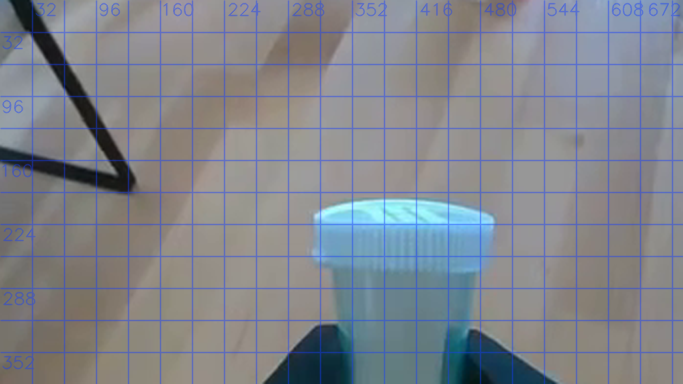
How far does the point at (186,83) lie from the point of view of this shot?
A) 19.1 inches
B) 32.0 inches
A
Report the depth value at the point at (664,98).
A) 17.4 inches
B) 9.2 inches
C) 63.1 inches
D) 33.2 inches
A
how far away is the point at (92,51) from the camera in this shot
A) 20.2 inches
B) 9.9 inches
A
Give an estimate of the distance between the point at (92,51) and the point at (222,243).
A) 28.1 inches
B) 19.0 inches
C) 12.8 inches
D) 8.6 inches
D
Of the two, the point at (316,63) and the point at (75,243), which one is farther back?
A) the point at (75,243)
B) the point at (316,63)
B
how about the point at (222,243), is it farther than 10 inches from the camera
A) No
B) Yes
B
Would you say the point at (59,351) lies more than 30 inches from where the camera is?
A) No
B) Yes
A
